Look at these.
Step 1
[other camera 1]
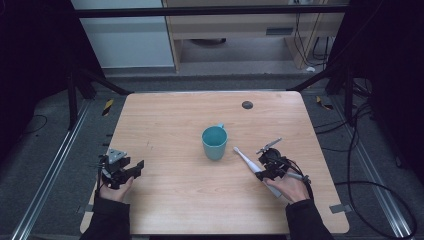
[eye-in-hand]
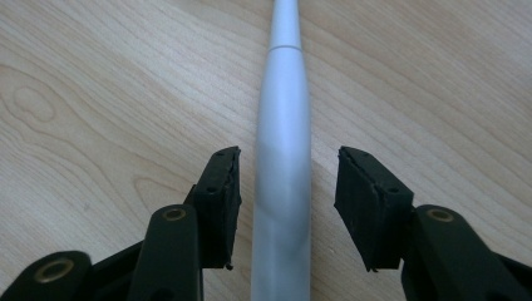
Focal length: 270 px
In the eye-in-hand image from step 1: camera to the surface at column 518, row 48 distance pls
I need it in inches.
5.5 inches
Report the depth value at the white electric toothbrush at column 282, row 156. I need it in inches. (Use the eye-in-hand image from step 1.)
4.5 inches
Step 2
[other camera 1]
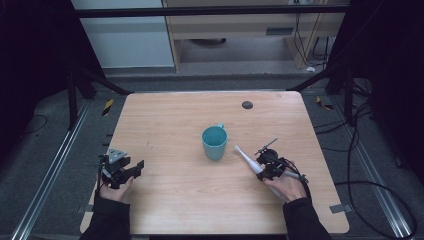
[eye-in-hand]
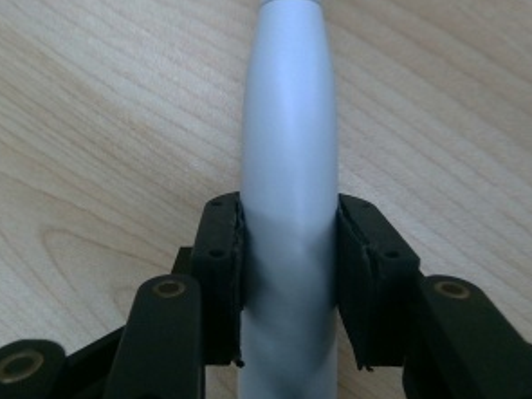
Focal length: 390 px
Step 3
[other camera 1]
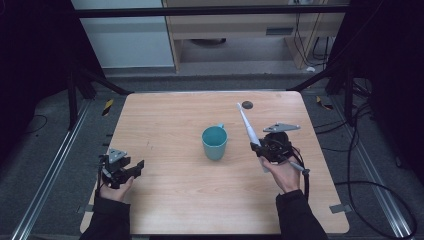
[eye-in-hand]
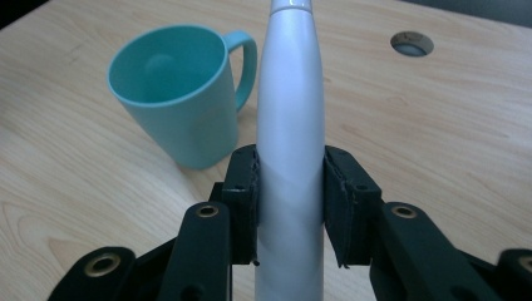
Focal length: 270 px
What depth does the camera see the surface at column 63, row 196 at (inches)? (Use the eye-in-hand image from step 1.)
5.2 inches
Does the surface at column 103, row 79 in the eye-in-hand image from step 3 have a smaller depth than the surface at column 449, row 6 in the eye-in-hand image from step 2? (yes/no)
no
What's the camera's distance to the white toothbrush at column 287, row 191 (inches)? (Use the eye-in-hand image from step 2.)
3.5 inches
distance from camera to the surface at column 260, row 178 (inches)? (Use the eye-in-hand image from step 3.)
3.7 inches
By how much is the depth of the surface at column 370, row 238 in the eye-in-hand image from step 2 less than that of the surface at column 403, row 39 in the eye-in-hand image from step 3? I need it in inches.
10.4 inches
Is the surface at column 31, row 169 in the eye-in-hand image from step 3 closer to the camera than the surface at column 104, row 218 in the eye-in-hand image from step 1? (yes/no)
no
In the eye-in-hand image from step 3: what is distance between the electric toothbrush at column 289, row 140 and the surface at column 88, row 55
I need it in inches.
15.3 inches
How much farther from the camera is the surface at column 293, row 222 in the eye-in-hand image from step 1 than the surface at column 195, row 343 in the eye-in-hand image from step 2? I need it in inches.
2.1 inches
